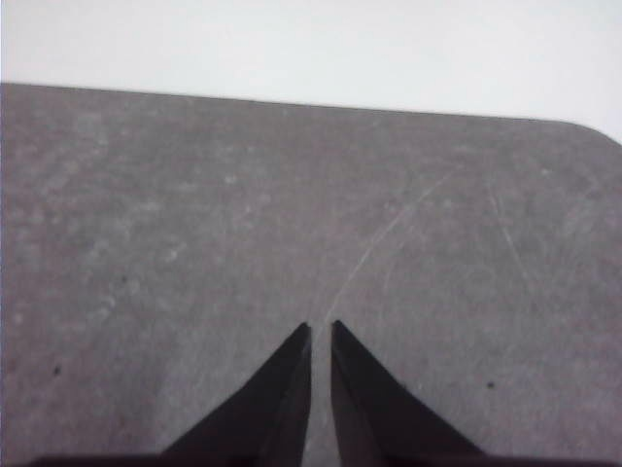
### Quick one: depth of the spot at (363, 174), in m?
I'd estimate 0.501 metres.

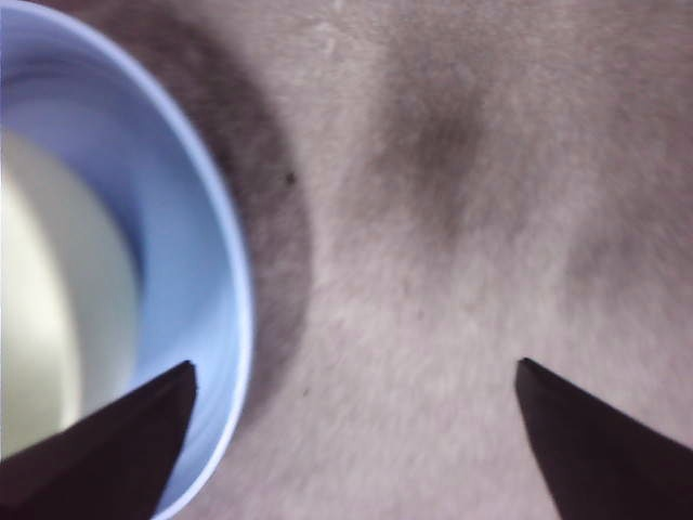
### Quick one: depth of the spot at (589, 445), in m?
I'd estimate 0.089 metres.

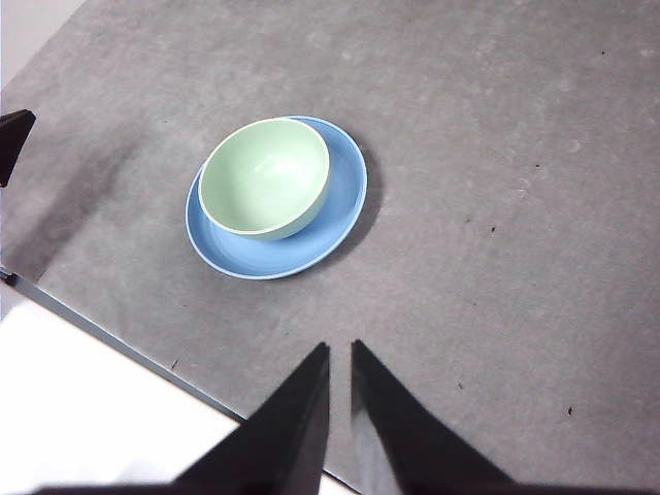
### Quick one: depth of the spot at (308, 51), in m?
I'd estimate 0.607 metres.

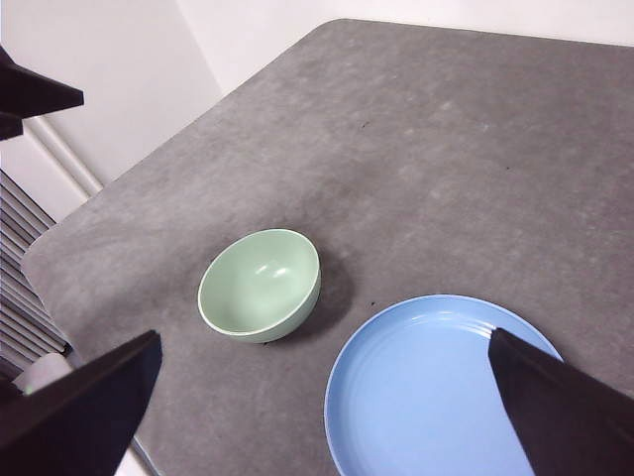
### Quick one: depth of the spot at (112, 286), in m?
I'd estimate 0.608 metres.

